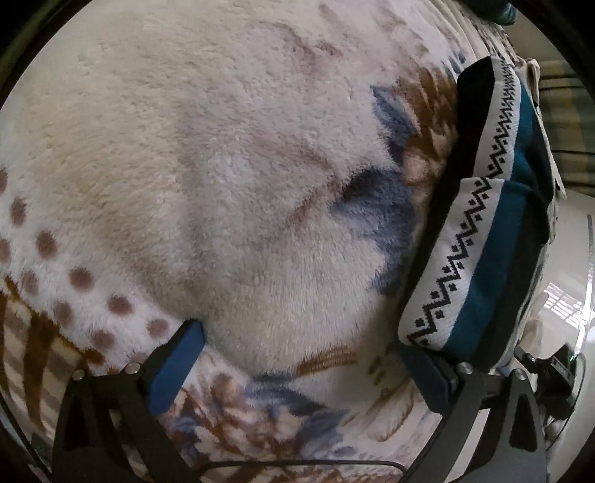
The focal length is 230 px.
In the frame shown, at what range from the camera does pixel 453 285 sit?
0.252ft

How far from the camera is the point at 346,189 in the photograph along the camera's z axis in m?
0.087

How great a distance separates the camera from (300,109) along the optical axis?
0.073 m
